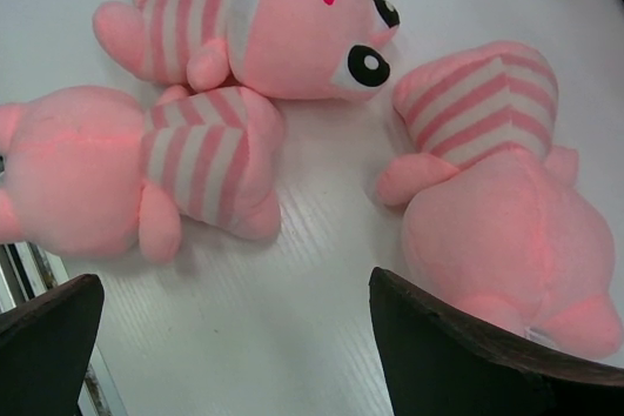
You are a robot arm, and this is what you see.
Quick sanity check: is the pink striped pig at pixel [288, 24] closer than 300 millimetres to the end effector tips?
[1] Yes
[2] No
[1] Yes
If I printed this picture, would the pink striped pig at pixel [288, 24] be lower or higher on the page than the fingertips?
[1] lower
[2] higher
[2] higher
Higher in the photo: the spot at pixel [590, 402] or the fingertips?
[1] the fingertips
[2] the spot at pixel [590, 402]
[1] the fingertips
